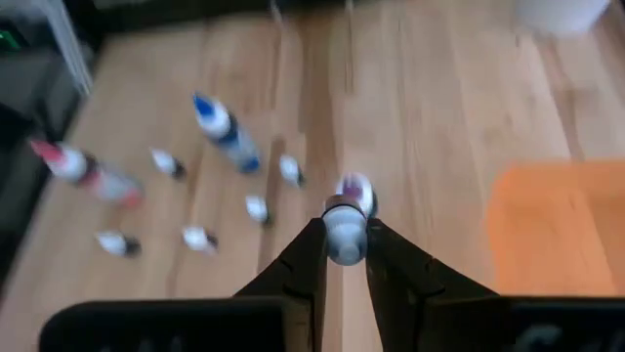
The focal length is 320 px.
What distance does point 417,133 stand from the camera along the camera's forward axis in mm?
346

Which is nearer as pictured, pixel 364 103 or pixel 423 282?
pixel 423 282

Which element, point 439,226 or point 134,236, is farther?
point 134,236

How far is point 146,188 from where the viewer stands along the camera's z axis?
391 millimetres

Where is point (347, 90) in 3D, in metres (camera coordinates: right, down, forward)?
(0.038, -0.106, 0.389)

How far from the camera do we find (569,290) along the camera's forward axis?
0.850ft

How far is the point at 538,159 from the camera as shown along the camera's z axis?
307 millimetres

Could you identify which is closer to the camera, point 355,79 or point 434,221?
point 434,221

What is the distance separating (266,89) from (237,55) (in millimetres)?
85

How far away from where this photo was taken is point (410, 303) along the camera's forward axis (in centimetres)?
6.4

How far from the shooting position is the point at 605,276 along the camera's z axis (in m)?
0.258

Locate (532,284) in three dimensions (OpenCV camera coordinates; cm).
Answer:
(18.5, 9.1, 26.7)

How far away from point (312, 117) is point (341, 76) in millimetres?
69

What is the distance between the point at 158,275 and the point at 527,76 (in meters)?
0.459

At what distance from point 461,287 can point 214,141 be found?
11.39 inches

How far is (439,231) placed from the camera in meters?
0.300

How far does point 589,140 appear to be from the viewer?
30.4 cm
